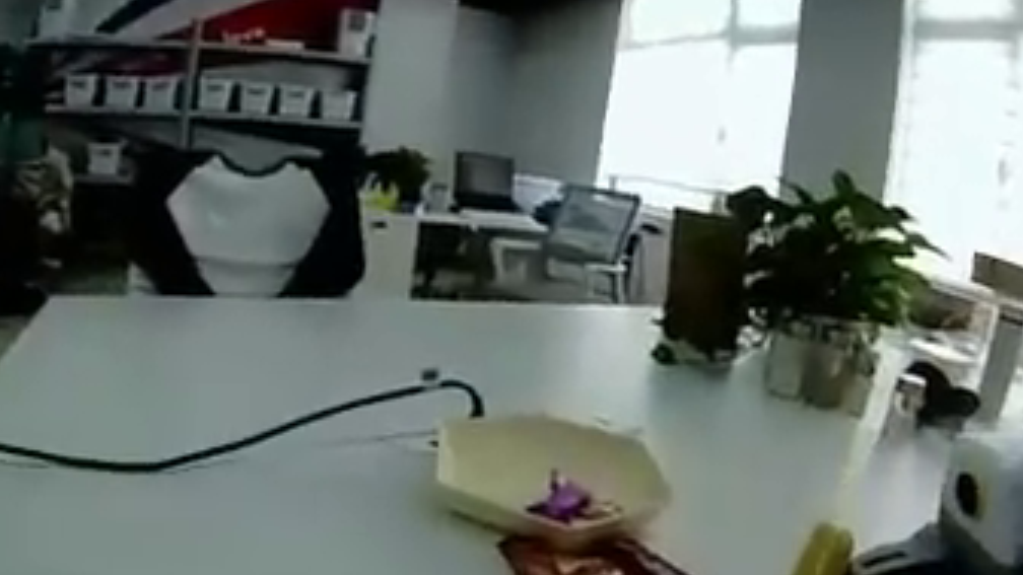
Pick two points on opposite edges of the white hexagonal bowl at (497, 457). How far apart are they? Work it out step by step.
True size ≈ 20.1 cm
Opposite edges: (439, 452), (660, 508)
Apparent size = √((660 − 439)² + (508 − 452)²) = 228 px
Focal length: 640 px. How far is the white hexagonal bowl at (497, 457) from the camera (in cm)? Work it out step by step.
Depth = focal length × true size ÷ apparent size = 640 × 20.1 ÷ 228 = 56.4 cm
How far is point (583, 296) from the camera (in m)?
2.826
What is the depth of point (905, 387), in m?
0.799
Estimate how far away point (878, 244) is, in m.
0.913
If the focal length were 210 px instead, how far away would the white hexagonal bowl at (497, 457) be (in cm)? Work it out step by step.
Depth = focal length × true size ÷ apparent size = 210 × 20.1 ÷ 228 = 18.5 cm
